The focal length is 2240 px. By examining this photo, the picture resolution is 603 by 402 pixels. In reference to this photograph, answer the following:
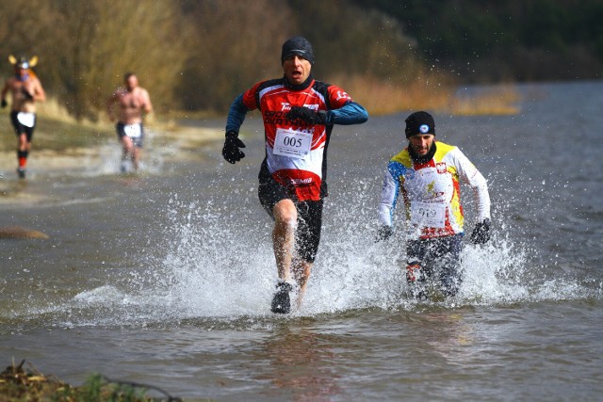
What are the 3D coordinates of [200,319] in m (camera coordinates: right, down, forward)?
(-0.73, 0.86, 16.12)

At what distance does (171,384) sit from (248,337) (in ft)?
8.23

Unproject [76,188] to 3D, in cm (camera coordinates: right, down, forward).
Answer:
(-352, -19, 3507)

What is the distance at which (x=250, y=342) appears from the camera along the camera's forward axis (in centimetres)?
1457

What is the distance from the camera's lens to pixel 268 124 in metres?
16.0

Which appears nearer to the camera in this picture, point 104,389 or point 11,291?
point 104,389

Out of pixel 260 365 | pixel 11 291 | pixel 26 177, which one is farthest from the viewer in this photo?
pixel 26 177

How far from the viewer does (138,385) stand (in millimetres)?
10442

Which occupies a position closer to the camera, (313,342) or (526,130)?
(313,342)

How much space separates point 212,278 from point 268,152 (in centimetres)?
288

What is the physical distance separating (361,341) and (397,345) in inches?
13.3

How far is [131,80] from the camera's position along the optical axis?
39218 mm

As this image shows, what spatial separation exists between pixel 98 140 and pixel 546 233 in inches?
1203

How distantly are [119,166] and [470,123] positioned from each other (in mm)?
34932

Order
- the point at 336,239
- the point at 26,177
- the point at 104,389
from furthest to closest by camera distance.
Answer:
the point at 26,177 > the point at 336,239 > the point at 104,389

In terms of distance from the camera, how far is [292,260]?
16.2 m

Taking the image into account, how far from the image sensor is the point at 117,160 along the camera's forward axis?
4524 centimetres

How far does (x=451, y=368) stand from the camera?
13.1 metres

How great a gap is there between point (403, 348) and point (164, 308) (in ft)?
11.0

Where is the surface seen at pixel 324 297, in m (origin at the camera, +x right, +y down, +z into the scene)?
(0.18, 0.75, 17.52)

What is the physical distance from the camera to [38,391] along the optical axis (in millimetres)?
11102

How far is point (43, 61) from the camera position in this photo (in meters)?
71.2

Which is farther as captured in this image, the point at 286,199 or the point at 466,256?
the point at 466,256
